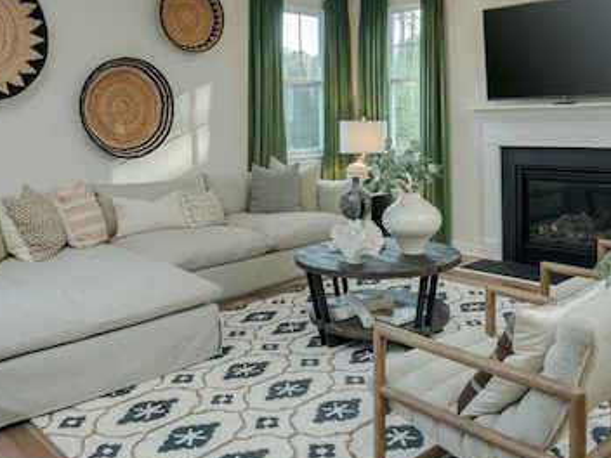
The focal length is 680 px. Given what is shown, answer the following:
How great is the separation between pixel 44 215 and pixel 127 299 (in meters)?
1.19

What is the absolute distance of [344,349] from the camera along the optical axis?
356cm

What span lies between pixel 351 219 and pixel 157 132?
2.17 metres

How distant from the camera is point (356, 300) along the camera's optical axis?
3705 millimetres

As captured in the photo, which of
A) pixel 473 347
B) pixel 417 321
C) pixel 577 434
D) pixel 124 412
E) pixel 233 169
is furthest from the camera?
pixel 233 169

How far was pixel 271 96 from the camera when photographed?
6.05m

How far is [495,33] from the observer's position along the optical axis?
18.1 ft

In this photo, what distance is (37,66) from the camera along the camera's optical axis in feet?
15.4

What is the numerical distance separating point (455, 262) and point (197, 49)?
122 inches

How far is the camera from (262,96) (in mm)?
5992

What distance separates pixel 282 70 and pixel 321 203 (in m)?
1.38

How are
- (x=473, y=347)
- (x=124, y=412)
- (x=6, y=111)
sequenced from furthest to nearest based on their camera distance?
1. (x=6, y=111)
2. (x=124, y=412)
3. (x=473, y=347)

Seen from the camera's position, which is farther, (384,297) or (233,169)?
(233,169)

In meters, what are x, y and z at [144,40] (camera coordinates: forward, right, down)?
(5.33, -1.22, -1.44)

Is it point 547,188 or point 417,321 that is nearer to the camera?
point 417,321

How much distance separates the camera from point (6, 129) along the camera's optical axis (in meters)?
4.65

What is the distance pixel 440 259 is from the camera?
3.54m

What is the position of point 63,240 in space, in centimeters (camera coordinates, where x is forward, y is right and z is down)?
(414, -145, 7)

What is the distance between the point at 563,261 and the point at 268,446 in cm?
371

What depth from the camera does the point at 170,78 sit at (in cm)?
550

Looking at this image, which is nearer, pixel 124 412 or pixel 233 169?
pixel 124 412

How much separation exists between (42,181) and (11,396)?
237 cm

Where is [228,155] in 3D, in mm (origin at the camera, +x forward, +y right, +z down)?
(5902, -659, -629)
